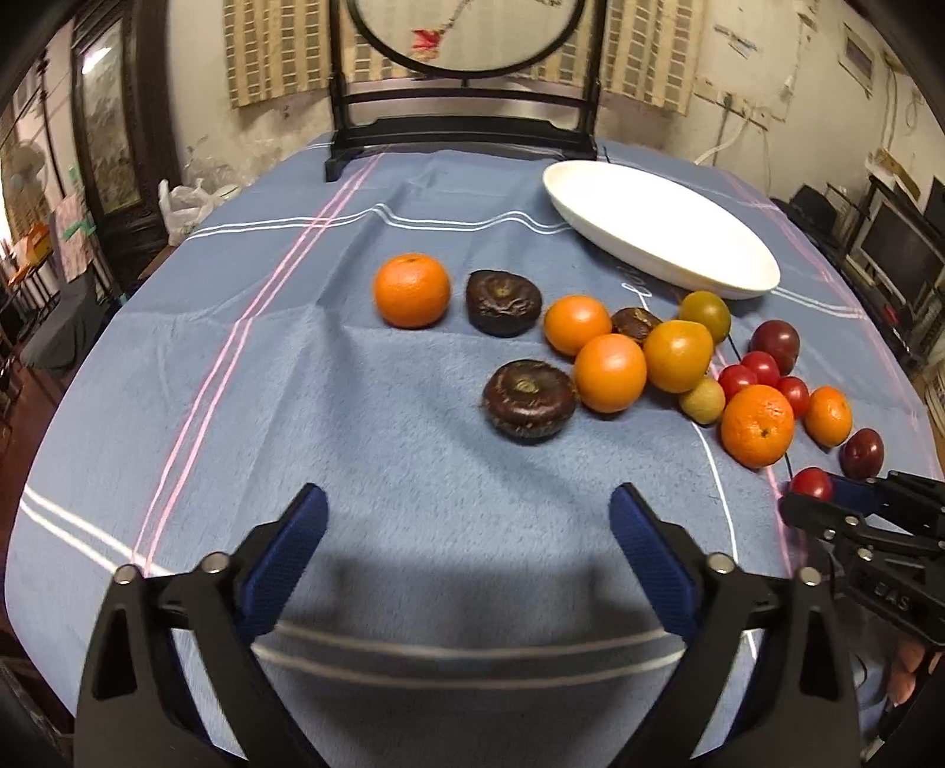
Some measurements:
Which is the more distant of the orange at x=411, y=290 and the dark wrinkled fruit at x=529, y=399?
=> orange
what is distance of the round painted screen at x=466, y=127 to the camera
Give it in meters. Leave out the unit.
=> 0.398
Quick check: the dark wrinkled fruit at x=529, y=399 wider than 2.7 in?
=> Nope.
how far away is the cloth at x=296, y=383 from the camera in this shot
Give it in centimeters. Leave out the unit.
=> 17.2
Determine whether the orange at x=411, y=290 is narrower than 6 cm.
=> Yep.
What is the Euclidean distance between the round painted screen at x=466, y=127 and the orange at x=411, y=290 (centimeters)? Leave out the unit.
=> 36.6
